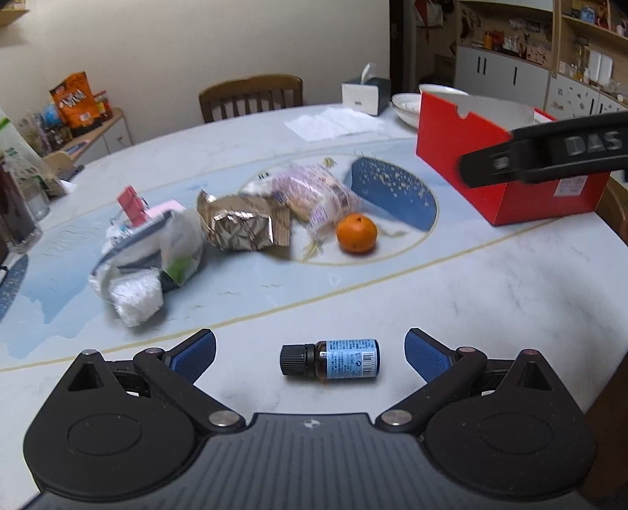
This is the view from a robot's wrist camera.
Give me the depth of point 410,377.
7.0 in
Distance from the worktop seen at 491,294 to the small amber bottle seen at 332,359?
6.2 in
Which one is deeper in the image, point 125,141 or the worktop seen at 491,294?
point 125,141
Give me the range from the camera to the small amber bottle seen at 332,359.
6.7 in
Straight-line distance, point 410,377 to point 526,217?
10.5 in
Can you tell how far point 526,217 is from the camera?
11.4 in
